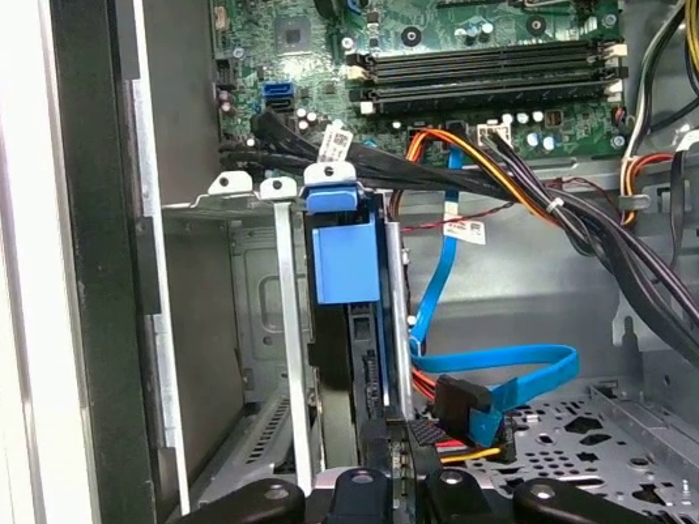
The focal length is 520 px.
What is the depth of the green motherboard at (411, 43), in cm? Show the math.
Actual size ≈ 23.1 cm
Edges: (214, 43), (606, 43)
Size in pixels = 606 - 214 = 392 px
Depth = focal length * actual size / size in pixels = 520 * 23.1 / 392 = 30.6 cm
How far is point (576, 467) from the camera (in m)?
0.238
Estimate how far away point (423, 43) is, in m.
0.313
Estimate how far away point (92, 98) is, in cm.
16.1
